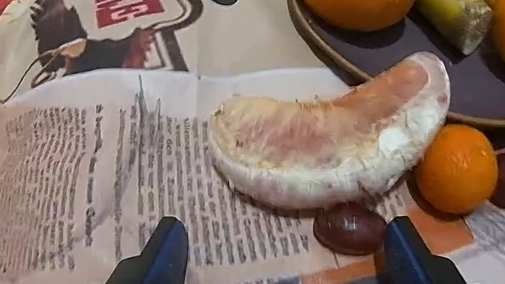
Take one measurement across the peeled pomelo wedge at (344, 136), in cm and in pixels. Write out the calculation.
Real size ≈ 9.0 cm
Endpoints: (216, 167), (447, 112)
Apparent size = √((447 - 216)² + (167 - 112)²) = 237 px
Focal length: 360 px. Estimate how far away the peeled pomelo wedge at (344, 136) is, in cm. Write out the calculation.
Depth = focal length · real size / apparent size = 360 · 9.0 / 237 = 13.7 cm
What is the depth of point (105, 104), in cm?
14.1
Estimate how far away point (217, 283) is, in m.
0.112
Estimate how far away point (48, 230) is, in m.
0.110
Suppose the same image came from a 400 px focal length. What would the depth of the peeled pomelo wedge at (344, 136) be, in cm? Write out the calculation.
Depth = focal length · real size / apparent size = 400 · 9.0 / 237 = 15.2 cm
